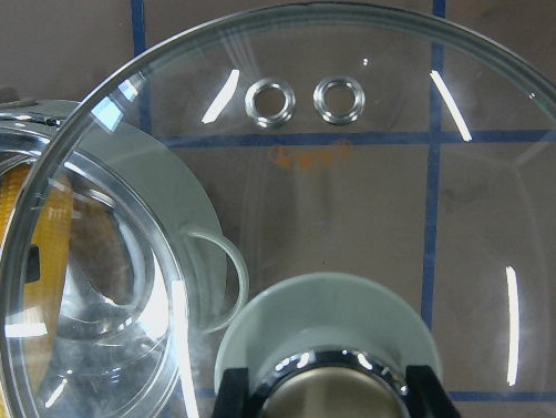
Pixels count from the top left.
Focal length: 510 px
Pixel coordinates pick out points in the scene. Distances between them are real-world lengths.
The distance from the spot at pixel (225, 350) to the spot at pixel (134, 10) is 35.0 centimetres.
The actual distance between the spot at pixel (28, 318) and the spot at pixel (425, 174) is close to 32.3 centimetres.
Comparing how far the spot at pixel (225, 350) and the spot at pixel (134, 10) are from the camera, the farther is the spot at pixel (134, 10).
